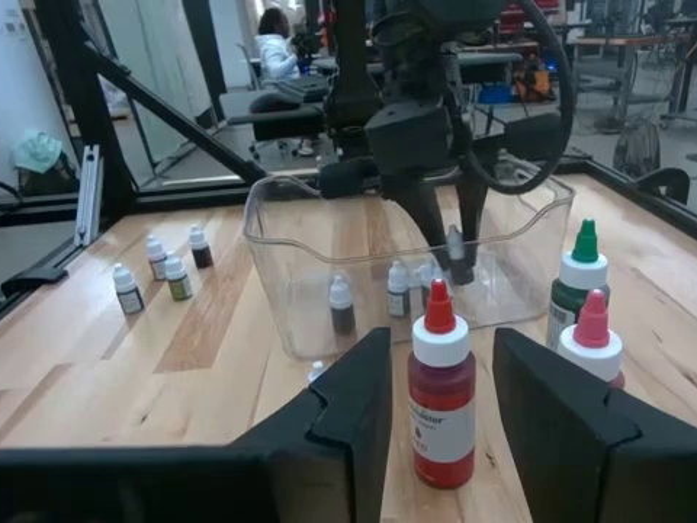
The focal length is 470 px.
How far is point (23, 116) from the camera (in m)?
2.946
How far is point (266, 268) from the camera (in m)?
0.316
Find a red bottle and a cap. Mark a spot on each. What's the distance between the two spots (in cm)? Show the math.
Red bottle: pixel (443, 365), depth ~ 22.0 cm
Cap: pixel (340, 291), depth ~ 32.0 cm
Offset across the image ~ 6.7 cm
Depth offset = 32.0 - 22.0 = 10.0 cm
Straight-line distance = sqrt(offset across the image**2 + depth offset**2) = sqrt(6.7**2 + 10.0**2) = 12.0 cm
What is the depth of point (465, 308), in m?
0.368
